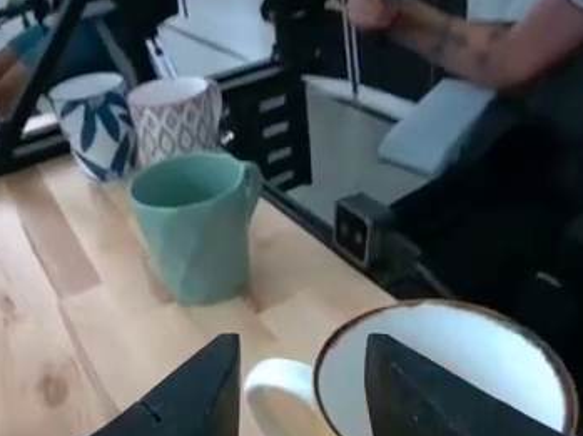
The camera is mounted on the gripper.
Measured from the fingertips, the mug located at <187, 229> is 0.284 m away.
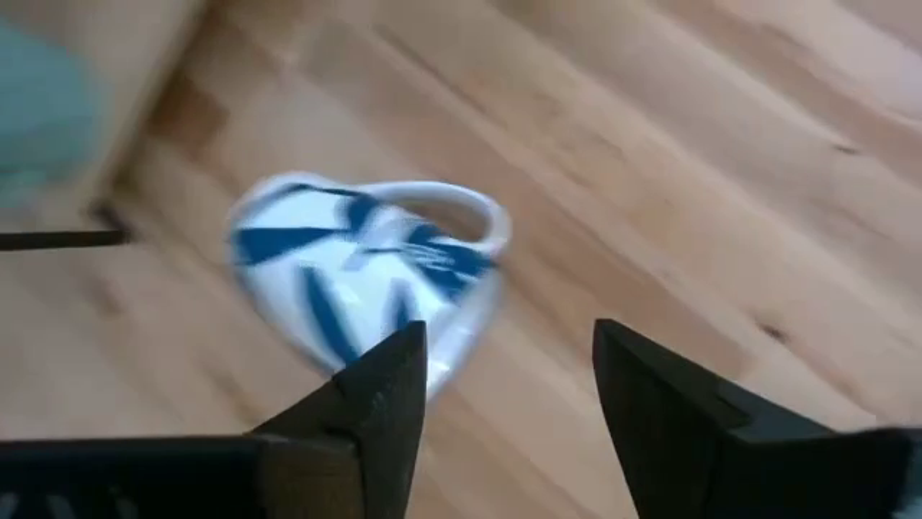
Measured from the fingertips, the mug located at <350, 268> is 0.095 m away.
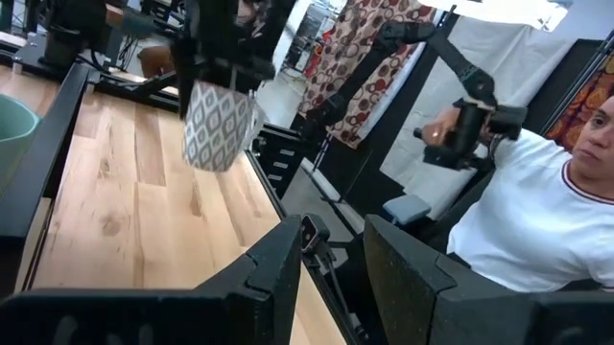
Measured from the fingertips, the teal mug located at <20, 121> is 0.251 m away.
